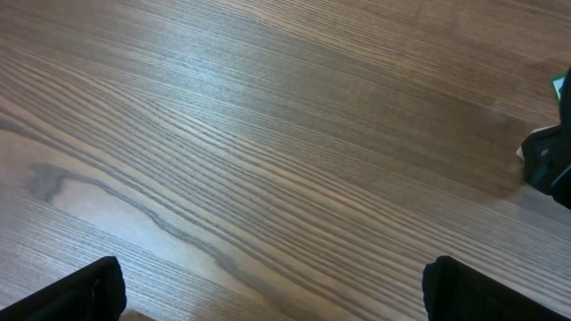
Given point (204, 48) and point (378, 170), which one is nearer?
point (378, 170)

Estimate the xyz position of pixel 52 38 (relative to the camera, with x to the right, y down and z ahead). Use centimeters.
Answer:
(-26.8, -14.0, 36.0)

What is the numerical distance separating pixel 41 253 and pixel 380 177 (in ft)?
1.233

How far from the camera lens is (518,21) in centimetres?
31.8

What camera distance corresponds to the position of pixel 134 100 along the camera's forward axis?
0.347m

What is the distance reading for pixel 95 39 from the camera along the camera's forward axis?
355 mm

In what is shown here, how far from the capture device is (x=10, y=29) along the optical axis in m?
0.365

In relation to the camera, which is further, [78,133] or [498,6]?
[78,133]

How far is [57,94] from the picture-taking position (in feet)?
1.165

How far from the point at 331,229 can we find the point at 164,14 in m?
0.294

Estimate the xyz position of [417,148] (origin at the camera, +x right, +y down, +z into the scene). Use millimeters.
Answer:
(131, -12, 319)

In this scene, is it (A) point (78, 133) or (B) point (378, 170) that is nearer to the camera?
(B) point (378, 170)

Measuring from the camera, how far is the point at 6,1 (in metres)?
0.367

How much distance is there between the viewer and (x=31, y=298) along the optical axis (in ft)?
0.217

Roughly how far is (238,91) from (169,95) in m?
0.076

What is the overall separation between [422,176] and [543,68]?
0.158 metres

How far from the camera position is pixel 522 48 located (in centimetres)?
31.6

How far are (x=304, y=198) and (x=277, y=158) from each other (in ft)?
0.164

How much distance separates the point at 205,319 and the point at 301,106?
0.241m

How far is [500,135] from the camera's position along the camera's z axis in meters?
0.313

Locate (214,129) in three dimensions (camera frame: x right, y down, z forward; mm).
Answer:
(-76, -33, 338)
